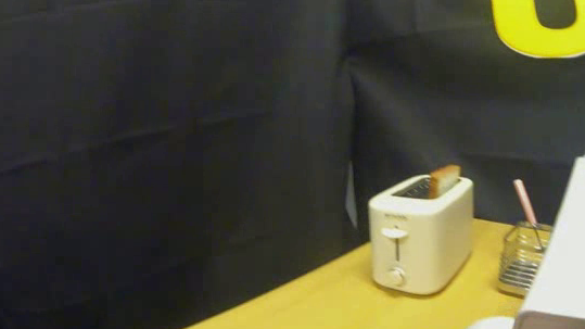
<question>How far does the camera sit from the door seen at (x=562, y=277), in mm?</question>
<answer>I'd say 106 millimetres.</answer>
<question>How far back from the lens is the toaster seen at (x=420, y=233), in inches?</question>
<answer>The camera is 18 inches from the toaster seen at (x=420, y=233).</answer>
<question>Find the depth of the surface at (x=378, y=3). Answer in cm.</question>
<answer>About 94 centimetres.</answer>
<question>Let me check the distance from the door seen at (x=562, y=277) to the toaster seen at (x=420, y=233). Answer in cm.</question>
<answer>Roughly 36 centimetres.</answer>
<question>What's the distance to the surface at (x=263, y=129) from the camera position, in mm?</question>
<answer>The depth is 889 millimetres.</answer>
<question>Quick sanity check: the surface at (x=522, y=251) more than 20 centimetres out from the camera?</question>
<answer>Yep.</answer>
